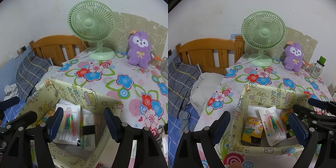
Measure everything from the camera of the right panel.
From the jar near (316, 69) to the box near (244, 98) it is 56.6 cm.
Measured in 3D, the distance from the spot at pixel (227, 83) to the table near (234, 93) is 6.8 cm.
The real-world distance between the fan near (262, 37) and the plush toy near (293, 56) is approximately 25.9 cm.
